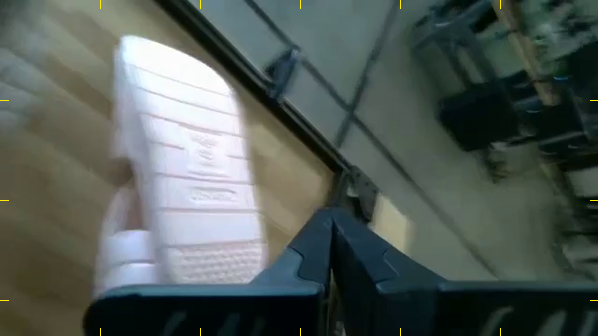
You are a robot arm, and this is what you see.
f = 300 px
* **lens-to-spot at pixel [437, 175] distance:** 2.63m
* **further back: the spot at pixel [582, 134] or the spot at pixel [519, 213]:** the spot at pixel [519, 213]
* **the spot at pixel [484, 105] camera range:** 2.69m
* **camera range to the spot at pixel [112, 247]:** 0.22m
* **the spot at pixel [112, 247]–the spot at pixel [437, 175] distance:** 2.74m
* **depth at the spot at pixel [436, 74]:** 3.09m
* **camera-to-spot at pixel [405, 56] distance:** 2.96m
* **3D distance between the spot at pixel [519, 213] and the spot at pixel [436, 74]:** 2.21m
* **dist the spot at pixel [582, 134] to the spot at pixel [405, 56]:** 1.72m
